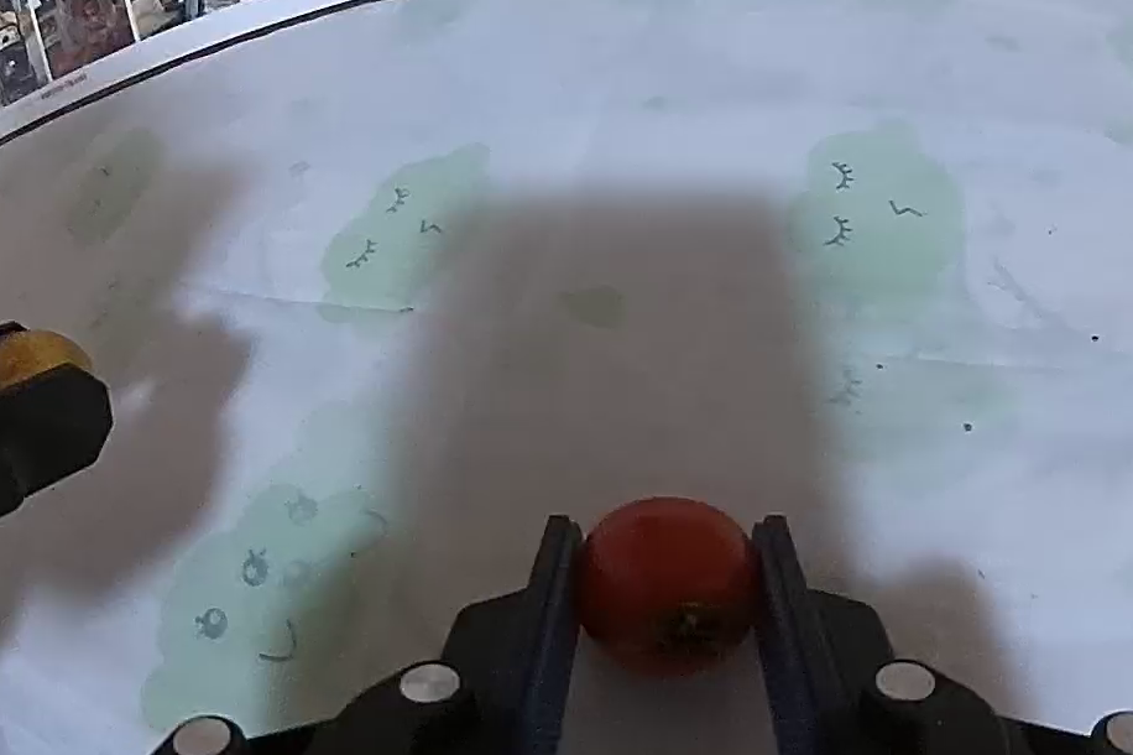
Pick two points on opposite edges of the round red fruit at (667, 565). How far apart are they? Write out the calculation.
Actual size ≈ 2.7 cm
Opposite edges: (667, 496), (667, 675)
Apparent size = 675 - 496 = 179 px
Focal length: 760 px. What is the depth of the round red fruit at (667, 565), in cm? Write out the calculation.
Depth = focal length · actual size / apparent size = 760 · 2.7 / 179 = 11.5 cm
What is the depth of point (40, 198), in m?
0.248
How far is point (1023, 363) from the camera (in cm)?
14.9
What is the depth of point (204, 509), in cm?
14.4
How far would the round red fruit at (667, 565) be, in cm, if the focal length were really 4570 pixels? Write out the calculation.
Depth = focal length · actual size / apparent size = 4570 · 2.7 / 179 = 68.9 cm
